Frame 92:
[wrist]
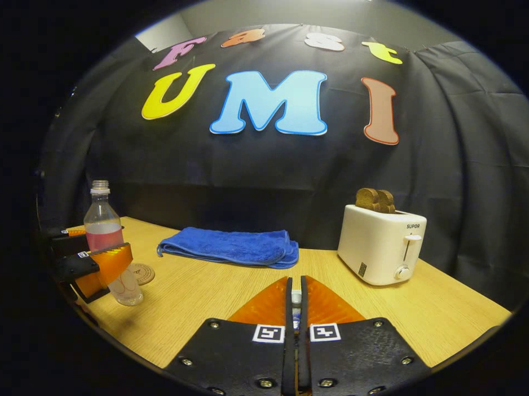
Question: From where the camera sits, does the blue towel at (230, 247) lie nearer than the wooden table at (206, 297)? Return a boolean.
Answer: false

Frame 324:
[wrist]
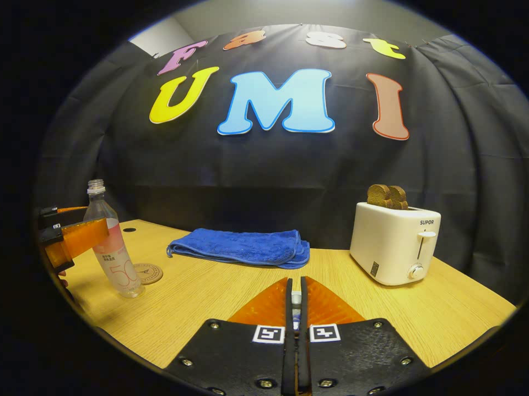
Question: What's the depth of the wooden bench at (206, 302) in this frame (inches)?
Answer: 8.4

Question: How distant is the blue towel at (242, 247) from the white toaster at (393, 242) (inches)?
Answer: 12.7

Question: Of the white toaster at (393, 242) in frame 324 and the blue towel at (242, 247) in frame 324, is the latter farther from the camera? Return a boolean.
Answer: true

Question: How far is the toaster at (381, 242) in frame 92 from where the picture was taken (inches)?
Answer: 9.3

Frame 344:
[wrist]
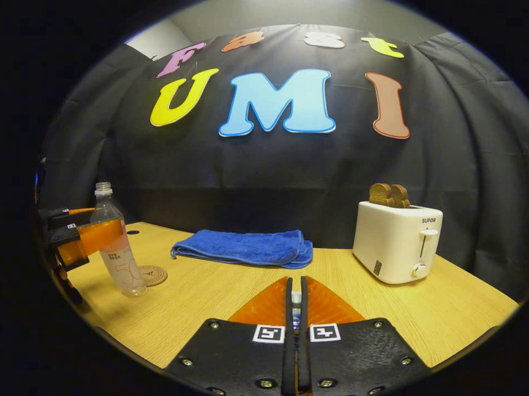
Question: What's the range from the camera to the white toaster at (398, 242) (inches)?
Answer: 8.2

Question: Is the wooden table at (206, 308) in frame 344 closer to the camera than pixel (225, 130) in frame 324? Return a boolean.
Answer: true

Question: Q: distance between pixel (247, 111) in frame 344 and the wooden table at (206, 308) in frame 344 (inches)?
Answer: 21.4

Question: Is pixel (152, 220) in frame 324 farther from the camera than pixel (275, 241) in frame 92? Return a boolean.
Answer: true

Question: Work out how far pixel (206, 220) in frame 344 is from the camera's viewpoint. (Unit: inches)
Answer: 21.6

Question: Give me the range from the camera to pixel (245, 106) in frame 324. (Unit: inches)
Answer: 18.3

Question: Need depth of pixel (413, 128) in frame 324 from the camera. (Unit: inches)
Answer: 14.6

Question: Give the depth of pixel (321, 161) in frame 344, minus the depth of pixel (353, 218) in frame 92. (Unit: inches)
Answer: 3.6

